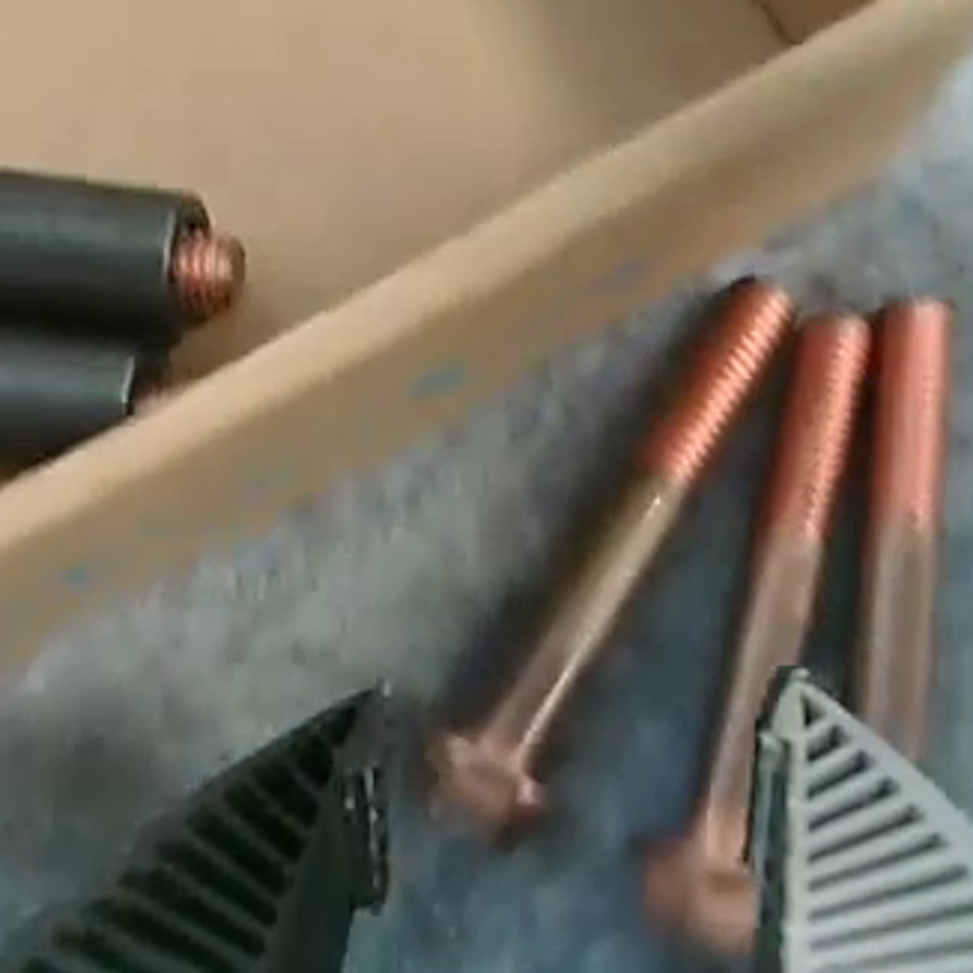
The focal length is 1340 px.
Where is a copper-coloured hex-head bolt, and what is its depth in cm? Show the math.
Position in the image: (485, 762)
Endpoints: (468, 819), (734, 284)
Apparent size = sqrt((734 - 468)^2 + (819 - 284)^2) = 597 px
Physical size ≈ 7.5 cm
Distance = focal length * physical size / apparent size = 1340 * 7.5 / 597 = 16.8 cm
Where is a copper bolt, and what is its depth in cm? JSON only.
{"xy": [917, 329], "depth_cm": 16.7}
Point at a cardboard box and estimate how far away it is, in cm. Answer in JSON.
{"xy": [490, 67], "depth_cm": 18.0}
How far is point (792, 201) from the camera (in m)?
0.167
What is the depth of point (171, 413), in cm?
12.5
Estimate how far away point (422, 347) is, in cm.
13.8
